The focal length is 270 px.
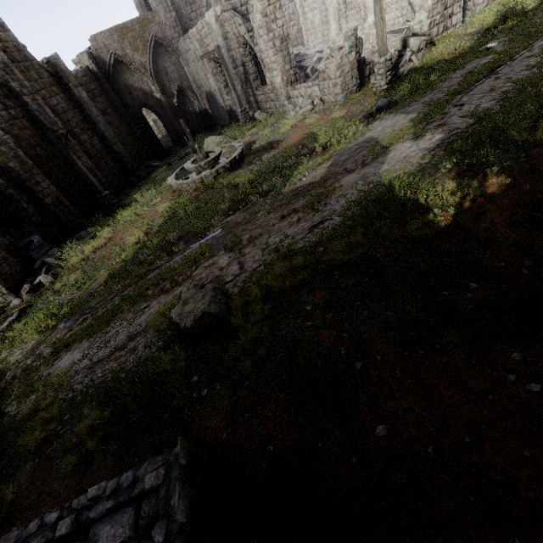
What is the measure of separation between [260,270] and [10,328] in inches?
390

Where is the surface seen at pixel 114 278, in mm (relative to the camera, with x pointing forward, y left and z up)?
(9180, 5293, -244)

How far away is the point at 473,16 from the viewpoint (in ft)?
47.6

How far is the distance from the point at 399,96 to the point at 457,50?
515 cm

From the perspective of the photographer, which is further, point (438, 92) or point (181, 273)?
point (438, 92)

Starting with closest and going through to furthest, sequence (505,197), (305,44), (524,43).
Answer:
(505,197)
(524,43)
(305,44)

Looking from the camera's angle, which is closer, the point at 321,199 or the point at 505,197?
the point at 505,197

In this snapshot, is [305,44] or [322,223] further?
[305,44]

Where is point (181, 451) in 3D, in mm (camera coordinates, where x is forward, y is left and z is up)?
(3330, 1098, -2211)

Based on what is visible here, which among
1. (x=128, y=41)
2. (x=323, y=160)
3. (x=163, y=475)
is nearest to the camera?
(x=163, y=475)

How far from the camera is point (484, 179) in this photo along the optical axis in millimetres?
5867

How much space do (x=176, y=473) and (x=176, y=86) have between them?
3170 cm

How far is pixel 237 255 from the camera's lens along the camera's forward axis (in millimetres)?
7324

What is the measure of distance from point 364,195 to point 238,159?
321 inches

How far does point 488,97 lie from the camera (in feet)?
26.7

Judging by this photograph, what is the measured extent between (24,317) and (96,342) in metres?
5.37

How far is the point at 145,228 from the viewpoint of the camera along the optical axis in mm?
11188

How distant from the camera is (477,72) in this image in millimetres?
9867

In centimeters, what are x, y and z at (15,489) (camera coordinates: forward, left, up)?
(486, 458, -390)

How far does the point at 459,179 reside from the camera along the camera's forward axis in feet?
19.4

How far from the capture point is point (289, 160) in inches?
407

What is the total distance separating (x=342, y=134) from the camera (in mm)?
9875

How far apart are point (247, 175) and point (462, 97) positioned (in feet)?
25.4
